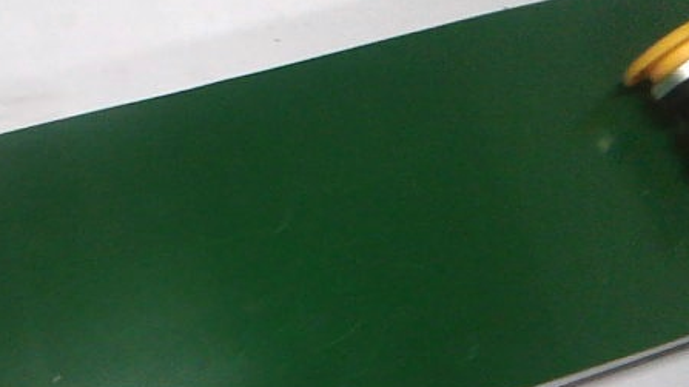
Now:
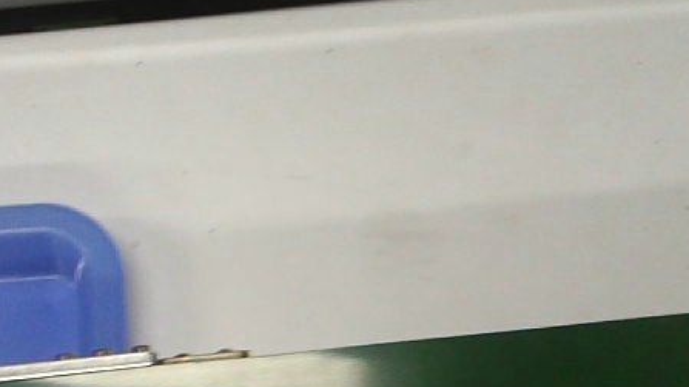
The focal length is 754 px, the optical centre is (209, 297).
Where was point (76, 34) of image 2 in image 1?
out of view
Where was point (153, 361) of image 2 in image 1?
out of view
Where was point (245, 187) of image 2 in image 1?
out of view
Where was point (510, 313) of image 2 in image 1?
hidden
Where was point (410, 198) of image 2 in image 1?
[19, 66]
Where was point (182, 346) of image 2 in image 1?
out of view
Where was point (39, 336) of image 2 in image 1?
out of view
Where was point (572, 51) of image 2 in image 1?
out of view
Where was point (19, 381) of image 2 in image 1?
out of view
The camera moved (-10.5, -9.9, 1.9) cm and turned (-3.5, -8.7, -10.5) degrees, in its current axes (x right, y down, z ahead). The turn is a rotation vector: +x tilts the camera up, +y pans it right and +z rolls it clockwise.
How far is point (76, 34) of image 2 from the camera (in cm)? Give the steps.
In image 1: out of view, so can't triangulate
Depth by eye ≈ 38.5 cm
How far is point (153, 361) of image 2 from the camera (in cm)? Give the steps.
In image 1: out of view, so can't triangulate
Depth by eye ≈ 27.0 cm
